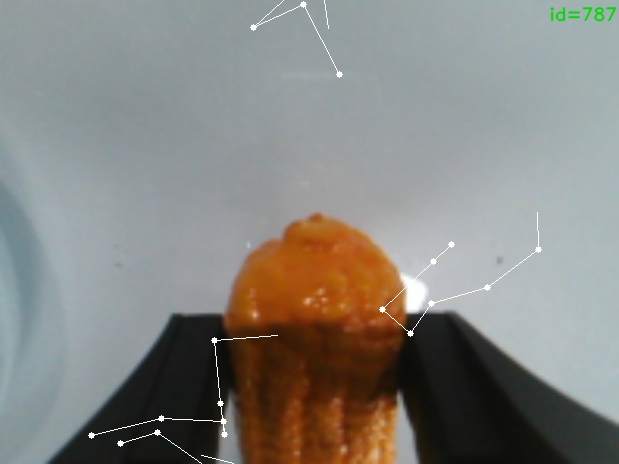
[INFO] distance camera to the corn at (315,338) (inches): 4
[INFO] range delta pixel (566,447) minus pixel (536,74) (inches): -3
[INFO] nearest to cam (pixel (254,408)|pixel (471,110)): pixel (254,408)
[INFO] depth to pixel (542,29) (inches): 6
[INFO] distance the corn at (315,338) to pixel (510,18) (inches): 4
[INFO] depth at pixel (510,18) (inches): 6
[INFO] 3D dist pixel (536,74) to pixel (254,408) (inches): 5
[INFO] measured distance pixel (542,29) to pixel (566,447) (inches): 5
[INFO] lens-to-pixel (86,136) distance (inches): 6
